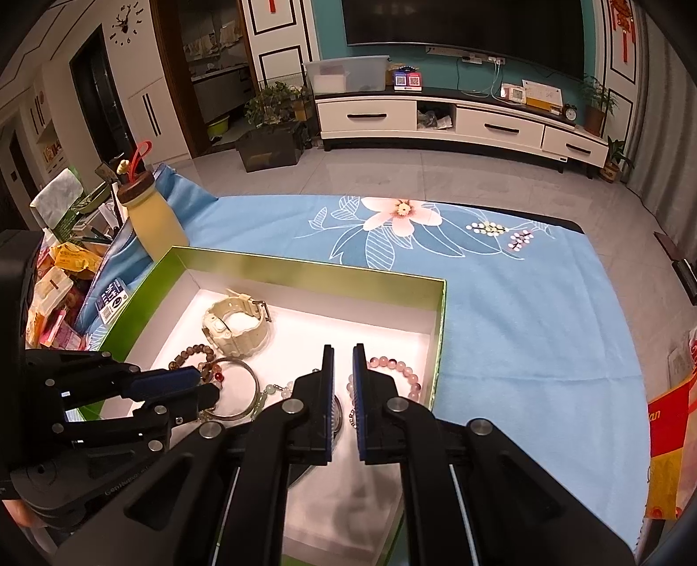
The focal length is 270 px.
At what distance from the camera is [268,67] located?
1430 millimetres

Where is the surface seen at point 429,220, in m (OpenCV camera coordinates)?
(0.109, -0.084, 0.346)

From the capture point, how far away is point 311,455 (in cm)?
6.1

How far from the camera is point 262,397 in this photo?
20.6cm

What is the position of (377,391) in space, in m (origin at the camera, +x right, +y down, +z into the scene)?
(0.010, 0.036, 0.084)

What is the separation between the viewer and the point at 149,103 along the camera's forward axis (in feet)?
5.371

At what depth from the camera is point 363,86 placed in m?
1.296

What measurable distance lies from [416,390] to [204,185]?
1.931 meters

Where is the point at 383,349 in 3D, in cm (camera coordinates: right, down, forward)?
(3.0, 5.8, 23.0)

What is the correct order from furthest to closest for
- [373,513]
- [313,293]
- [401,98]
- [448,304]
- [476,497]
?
[401,98] > [448,304] > [313,293] > [373,513] > [476,497]

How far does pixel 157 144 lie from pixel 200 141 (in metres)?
0.525

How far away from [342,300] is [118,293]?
1.039 feet

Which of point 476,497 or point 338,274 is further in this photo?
point 338,274

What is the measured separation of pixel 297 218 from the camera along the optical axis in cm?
38.0

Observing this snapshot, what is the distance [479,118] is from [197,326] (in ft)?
5.631

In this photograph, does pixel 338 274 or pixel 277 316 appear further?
pixel 277 316

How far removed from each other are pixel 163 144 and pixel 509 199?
3.005 metres

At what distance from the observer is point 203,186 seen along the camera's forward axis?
1.609 m

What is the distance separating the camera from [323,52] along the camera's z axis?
1346mm

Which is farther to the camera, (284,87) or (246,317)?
(284,87)

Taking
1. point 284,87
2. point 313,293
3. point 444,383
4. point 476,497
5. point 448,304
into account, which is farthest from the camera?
point 284,87

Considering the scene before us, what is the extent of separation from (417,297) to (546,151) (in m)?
1.848

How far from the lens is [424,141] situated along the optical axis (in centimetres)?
150.3
